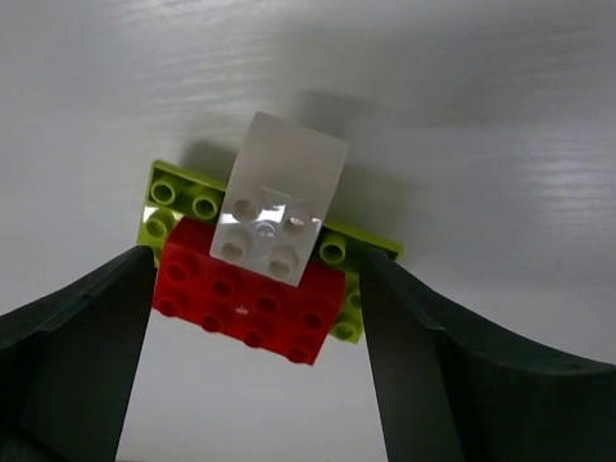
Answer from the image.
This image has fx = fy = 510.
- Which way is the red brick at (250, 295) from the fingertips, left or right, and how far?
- Just about 0.002 meters left.
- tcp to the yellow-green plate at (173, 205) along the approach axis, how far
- It's 0.035 meters.
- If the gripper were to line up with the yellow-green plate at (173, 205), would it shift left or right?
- That's left.
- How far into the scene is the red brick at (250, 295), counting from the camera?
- That's 0.172 meters.
